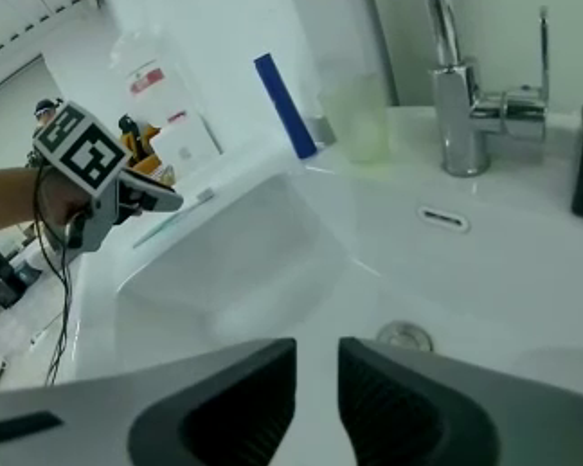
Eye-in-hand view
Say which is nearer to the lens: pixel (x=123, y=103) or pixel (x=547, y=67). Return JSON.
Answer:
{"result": "pixel (x=547, y=67)"}
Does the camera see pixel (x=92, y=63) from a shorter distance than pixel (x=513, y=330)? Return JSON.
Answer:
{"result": false}
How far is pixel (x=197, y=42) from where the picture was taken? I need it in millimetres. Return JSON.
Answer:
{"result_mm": 747}
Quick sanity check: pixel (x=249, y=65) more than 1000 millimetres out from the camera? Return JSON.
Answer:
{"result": false}
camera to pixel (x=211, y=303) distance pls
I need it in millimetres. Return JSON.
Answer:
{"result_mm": 430}
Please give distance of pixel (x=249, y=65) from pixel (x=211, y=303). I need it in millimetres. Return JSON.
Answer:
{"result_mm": 522}
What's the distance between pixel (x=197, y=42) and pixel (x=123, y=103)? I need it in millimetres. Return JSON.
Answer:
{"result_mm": 3283}
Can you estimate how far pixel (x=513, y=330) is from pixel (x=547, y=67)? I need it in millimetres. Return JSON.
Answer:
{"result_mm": 236}
